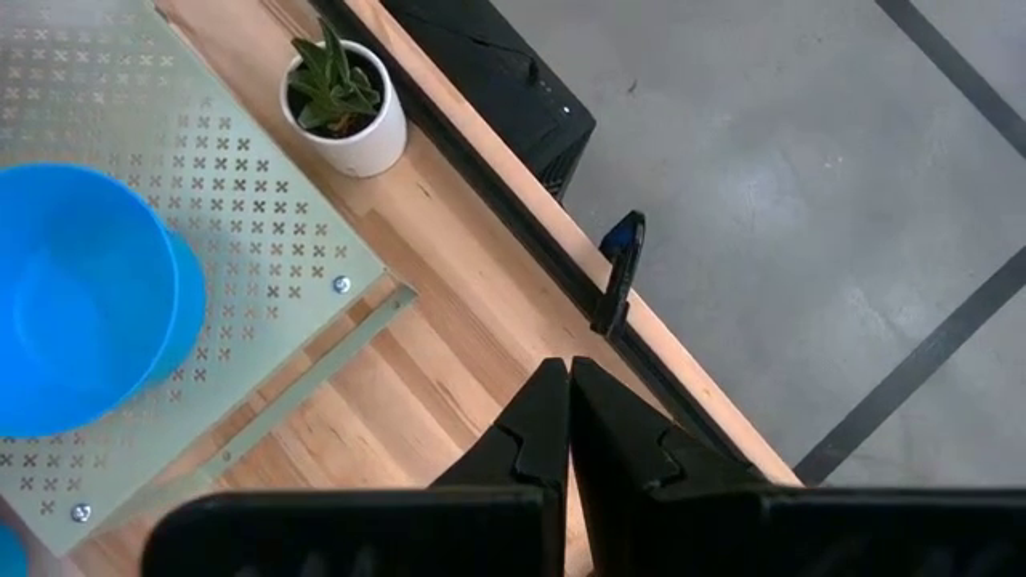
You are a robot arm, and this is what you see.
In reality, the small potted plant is four inches wide.
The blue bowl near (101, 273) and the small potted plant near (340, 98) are seven inches apart.
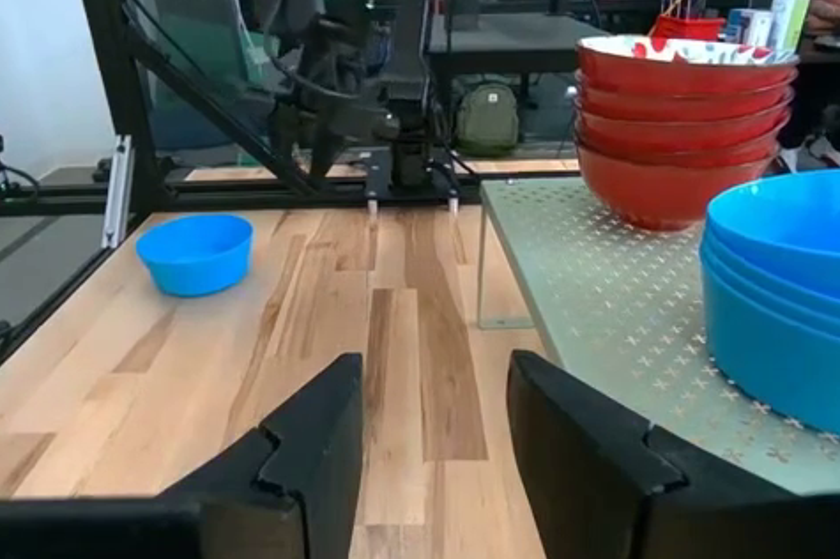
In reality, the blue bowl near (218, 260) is four inches wide.
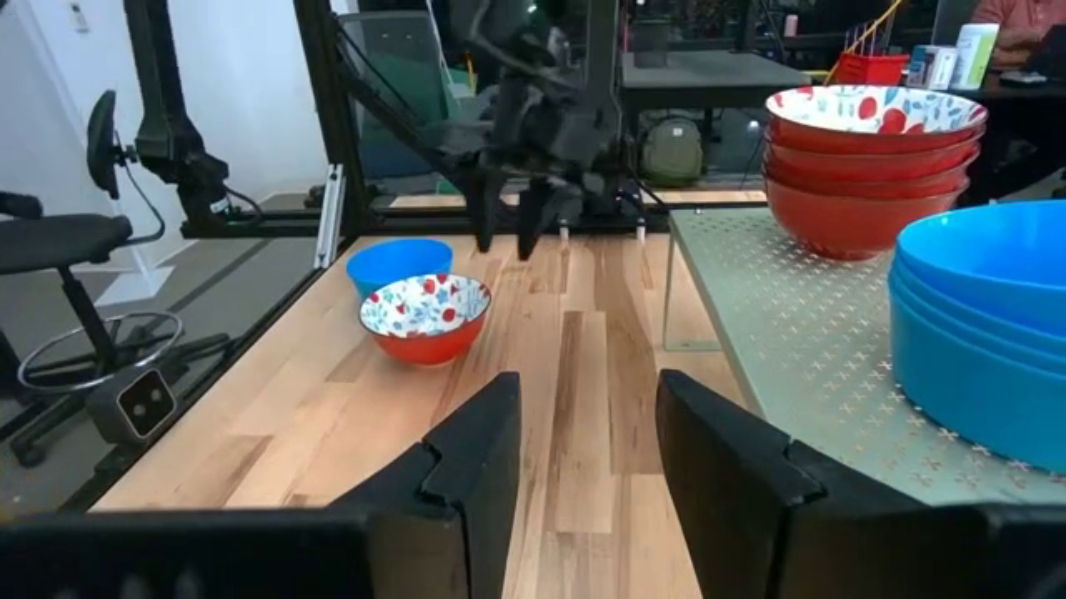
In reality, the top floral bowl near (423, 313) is four inches wide.
